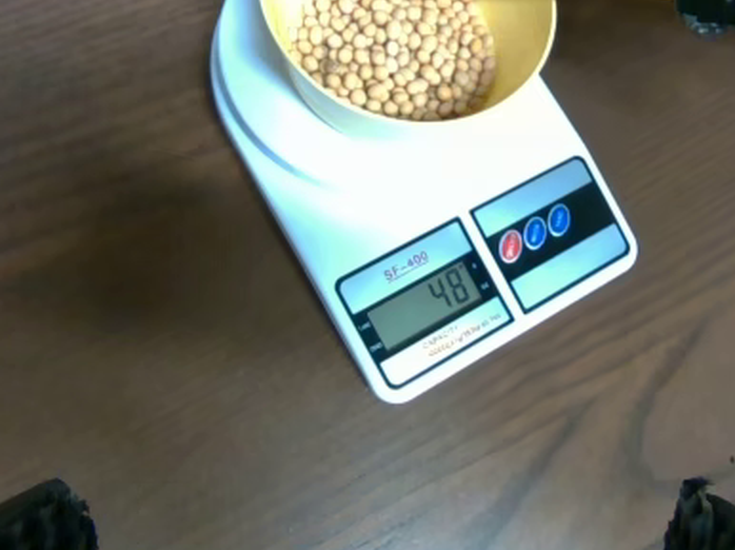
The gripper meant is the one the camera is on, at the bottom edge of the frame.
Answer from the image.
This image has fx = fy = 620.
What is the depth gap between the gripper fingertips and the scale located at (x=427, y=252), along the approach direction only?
about 19.4 cm

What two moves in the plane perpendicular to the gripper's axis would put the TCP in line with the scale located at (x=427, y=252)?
1.9 cm to the right, then 2.9 cm down

